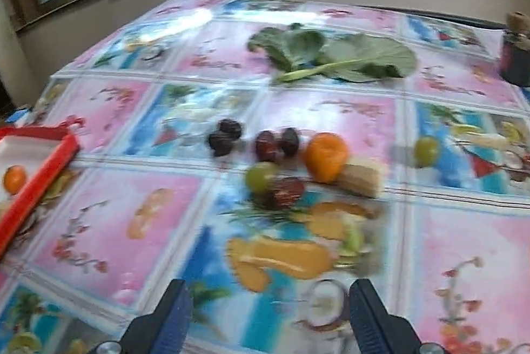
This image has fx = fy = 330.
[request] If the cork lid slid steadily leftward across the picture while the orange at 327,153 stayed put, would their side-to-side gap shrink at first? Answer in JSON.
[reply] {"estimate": "yes"}
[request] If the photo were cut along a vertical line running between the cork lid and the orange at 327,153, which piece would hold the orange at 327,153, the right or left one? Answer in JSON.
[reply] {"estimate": "left"}
